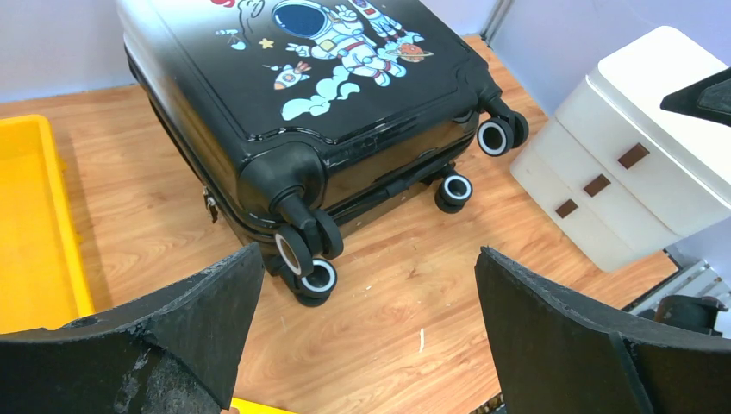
Q: In this picture, how far from the camera is point (458, 71) in metres?
A: It's roughly 0.491 meters from the lens.
Q: Depth-wise, which is further back, point (99, 96) or point (31, 235)?
A: Point (99, 96), by depth.
Q: Compute the depth of point (139, 46) in camera coordinates. (in metres)
A: 0.432 meters.
Q: Checking: how far is point (458, 71) from point (139, 46) in metres?
A: Around 0.392 meters, point to point.
Q: Which lies at the greater depth: point (591, 326) or point (288, 134)?
A: I think point (288, 134).
Q: What's the range from the camera to point (527, 374) in metres?
A: The camera is 0.101 meters from point (527, 374).
Q: Checking: how far is point (288, 134) from point (31, 235) in metres?
A: Looks like 0.397 meters.
